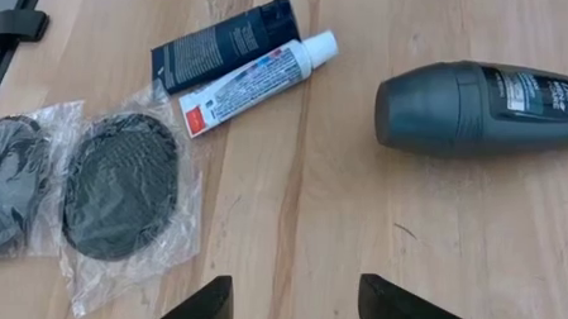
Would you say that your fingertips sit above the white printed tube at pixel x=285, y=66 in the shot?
No.
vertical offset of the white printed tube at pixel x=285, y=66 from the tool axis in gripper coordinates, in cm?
Up: 5.7cm.
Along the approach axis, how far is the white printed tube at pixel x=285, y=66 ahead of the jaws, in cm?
~16.1cm.
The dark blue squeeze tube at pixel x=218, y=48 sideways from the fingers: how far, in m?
Left: 0.036m.
